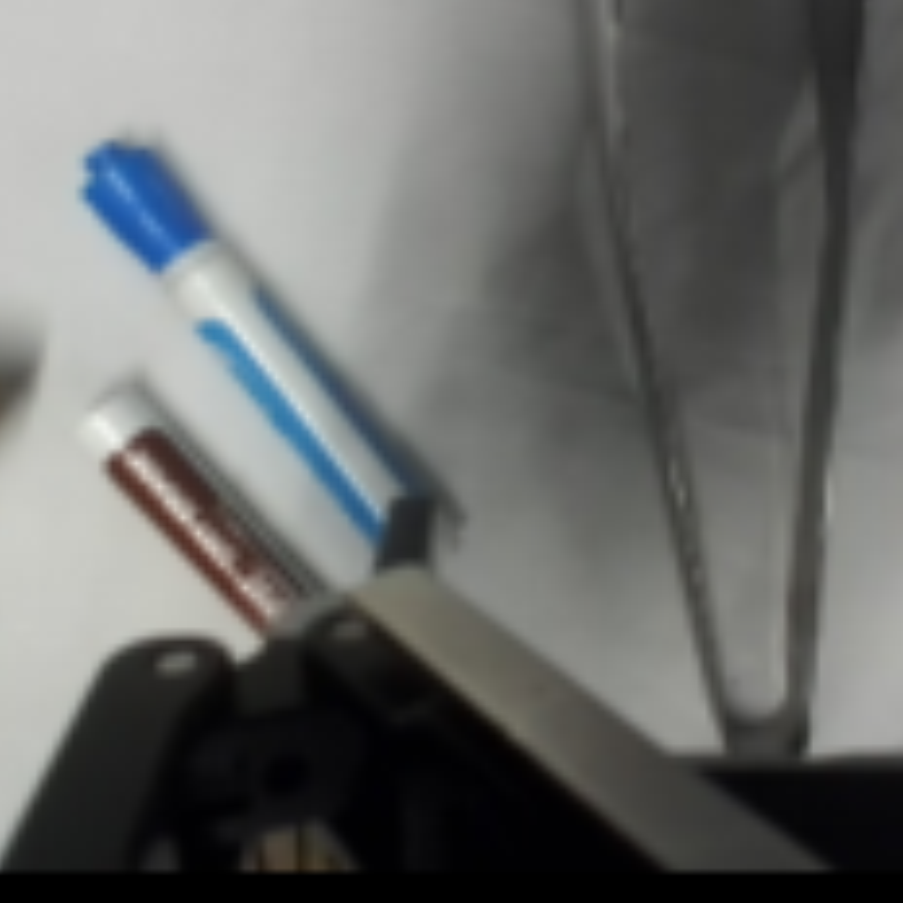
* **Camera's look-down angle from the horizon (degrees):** 73°
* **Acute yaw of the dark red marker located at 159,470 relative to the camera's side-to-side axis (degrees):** 51°
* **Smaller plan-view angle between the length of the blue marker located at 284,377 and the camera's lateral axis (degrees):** 52°
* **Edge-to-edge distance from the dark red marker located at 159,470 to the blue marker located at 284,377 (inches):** 0.8 inches
